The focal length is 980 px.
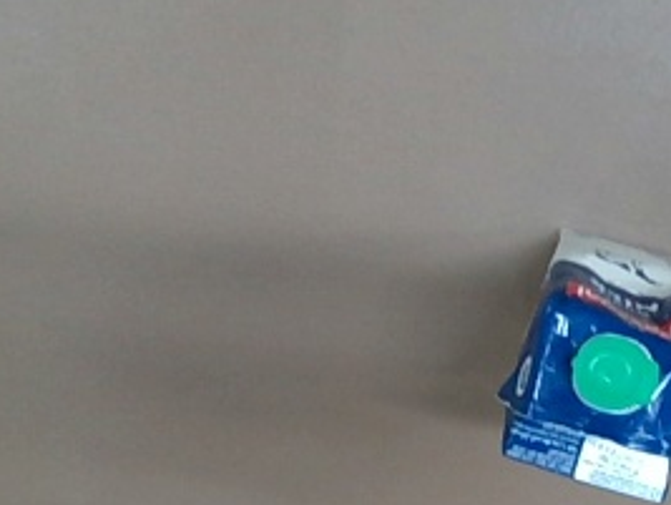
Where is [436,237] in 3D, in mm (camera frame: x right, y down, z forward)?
(63, -9, 600)

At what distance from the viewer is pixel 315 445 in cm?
63.5

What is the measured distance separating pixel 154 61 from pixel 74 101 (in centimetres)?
6.0

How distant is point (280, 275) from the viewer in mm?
626

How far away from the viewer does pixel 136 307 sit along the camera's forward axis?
2.135ft

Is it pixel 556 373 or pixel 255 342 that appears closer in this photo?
pixel 556 373

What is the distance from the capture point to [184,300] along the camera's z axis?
25.29 inches

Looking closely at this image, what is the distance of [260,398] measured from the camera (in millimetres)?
639

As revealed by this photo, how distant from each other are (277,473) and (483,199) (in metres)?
0.23

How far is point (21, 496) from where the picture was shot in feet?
2.26

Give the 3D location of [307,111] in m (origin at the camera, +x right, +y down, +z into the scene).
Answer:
(-0.015, -0.086, 0.609)

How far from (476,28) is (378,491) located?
0.30 metres

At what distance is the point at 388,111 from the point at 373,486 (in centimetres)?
24.0

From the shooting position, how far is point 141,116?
0.63m

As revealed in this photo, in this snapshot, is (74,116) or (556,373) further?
(74,116)

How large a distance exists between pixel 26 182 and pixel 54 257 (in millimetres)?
52

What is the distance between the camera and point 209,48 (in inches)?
24.33

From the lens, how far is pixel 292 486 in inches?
25.28

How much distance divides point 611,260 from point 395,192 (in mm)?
144

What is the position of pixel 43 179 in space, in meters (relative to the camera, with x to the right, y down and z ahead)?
(-0.186, -0.047, 0.654)
